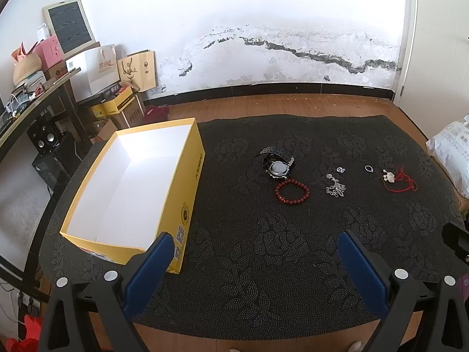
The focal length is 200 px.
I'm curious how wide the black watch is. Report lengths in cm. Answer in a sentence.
A gripper closing on the black watch needs an opening of about 7.3 centimetres.
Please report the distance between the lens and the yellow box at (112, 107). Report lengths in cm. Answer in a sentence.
The camera's distance to the yellow box at (112, 107) comes out to 108.3 centimetres.
